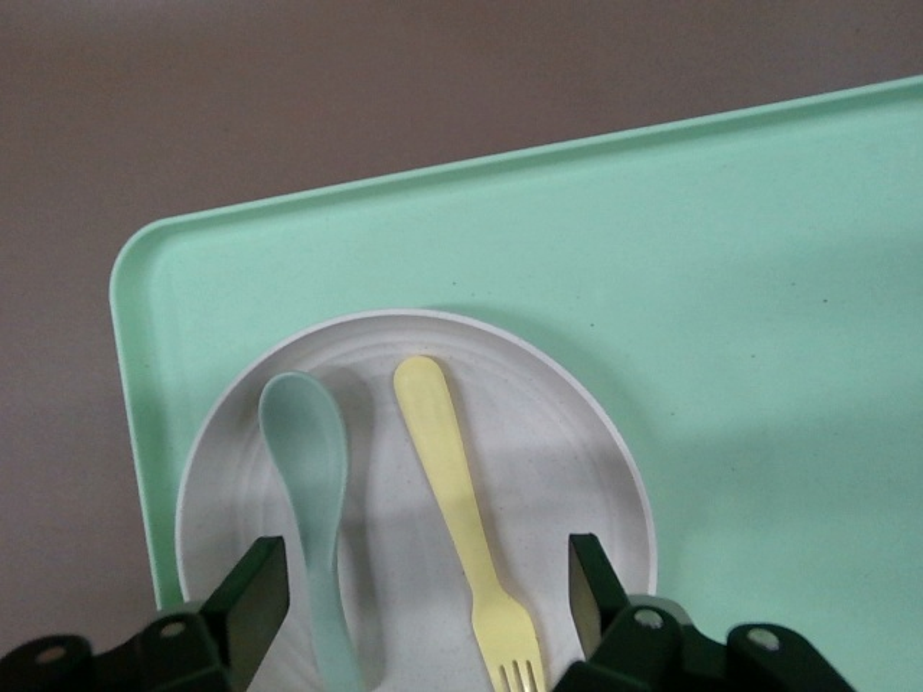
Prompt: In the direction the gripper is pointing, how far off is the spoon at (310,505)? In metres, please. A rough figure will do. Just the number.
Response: 0.07

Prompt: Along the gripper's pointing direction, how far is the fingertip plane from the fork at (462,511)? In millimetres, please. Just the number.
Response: 68

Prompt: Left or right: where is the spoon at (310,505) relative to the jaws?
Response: left

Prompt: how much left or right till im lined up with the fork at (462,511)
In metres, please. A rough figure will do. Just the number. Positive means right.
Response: 0.01

